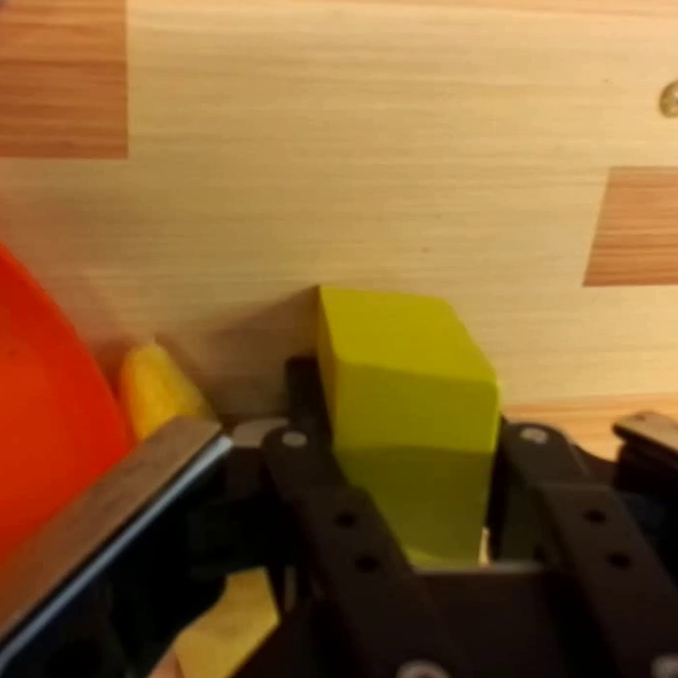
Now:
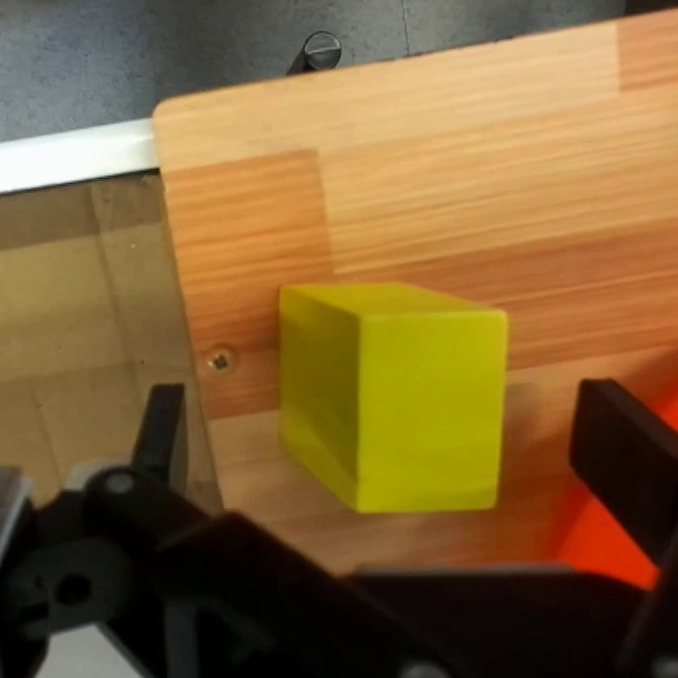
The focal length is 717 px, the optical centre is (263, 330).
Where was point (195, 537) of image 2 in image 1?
on the gripper
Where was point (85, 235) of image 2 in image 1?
out of view
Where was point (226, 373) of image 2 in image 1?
moved
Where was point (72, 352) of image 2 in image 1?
out of view
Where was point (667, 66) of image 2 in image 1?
out of view
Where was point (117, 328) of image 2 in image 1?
out of view
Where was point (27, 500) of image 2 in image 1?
on the gripper
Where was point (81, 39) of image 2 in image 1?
out of view
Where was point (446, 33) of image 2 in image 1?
out of view
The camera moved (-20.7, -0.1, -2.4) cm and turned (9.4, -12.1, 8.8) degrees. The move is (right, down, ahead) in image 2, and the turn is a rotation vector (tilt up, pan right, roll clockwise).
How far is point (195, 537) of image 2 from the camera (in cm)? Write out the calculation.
Match in image 1: it moves with the camera, so can't triangulate
Depth ≈ 9.2 cm
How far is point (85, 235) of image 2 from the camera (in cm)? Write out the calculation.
Match in image 1: out of view, so can't triangulate
Depth ≈ 25.3 cm
